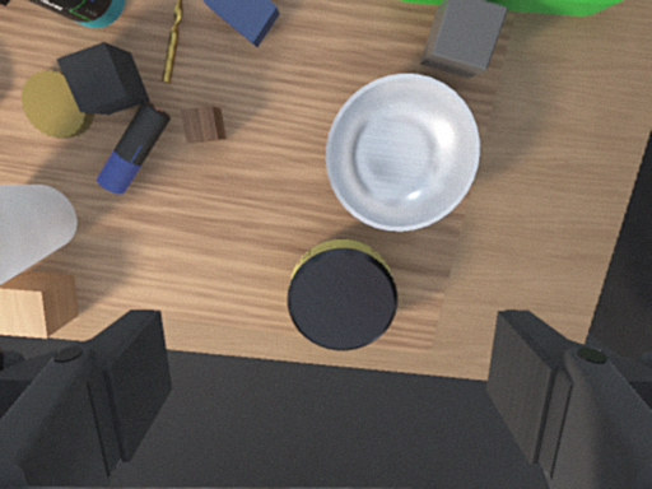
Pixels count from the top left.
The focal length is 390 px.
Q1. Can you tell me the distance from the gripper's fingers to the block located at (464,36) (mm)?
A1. 228 millimeters

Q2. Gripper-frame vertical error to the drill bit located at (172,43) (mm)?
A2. up: 108 millimeters

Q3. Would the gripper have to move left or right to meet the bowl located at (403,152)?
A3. right

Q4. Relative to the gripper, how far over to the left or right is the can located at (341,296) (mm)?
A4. right: 10 millimeters

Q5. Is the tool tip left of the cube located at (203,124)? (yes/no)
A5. no

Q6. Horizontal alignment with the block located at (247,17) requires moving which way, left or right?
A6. left

